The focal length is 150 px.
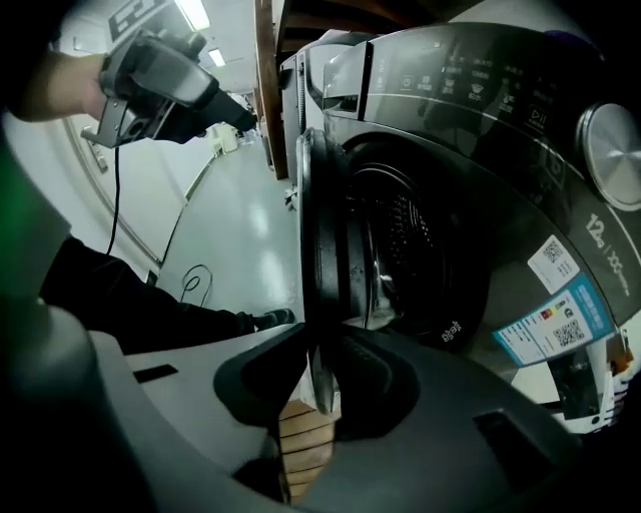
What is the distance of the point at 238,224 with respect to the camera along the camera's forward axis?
3.865 feet

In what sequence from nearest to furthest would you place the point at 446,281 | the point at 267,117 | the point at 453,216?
the point at 453,216 → the point at 446,281 → the point at 267,117

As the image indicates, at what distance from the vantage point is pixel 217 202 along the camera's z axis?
1.455m

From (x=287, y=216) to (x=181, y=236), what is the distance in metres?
1.075

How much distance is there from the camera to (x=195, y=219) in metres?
1.291

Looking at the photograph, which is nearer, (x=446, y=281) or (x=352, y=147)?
(x=446, y=281)

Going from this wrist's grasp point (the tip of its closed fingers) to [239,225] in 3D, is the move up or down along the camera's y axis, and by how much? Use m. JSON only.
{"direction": "up", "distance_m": 0.278}

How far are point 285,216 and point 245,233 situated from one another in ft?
1.128

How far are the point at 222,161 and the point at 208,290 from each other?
302.8cm

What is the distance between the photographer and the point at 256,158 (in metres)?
2.300

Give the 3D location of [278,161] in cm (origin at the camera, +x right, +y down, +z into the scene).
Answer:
(-47.9, -101.0, 150.1)

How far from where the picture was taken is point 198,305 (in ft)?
2.436

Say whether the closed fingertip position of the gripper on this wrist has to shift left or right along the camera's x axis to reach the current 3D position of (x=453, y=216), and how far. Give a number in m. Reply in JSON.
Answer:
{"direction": "right", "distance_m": 0.151}

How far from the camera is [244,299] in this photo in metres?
0.770

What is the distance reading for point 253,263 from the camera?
923 mm

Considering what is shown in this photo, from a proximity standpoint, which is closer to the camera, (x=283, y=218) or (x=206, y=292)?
(x=206, y=292)

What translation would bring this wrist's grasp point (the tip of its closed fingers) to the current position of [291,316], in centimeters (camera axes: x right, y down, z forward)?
(-13.4, 24.2, 56.2)

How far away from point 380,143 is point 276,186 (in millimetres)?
1557

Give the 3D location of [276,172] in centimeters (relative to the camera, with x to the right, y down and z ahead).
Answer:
(-51.9, -92.0, 158.7)

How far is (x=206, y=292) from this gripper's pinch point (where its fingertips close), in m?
1.014

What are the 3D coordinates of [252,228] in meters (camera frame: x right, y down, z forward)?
(-0.547, -0.189, 1.129)

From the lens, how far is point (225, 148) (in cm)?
292.3

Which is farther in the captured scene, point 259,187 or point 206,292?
point 259,187

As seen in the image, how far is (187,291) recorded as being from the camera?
79.8 centimetres

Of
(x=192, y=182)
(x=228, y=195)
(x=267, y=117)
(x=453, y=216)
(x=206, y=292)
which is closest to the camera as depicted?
(x=453, y=216)

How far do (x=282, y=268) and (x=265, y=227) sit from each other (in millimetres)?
423

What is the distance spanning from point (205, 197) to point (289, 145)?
4.772 ft
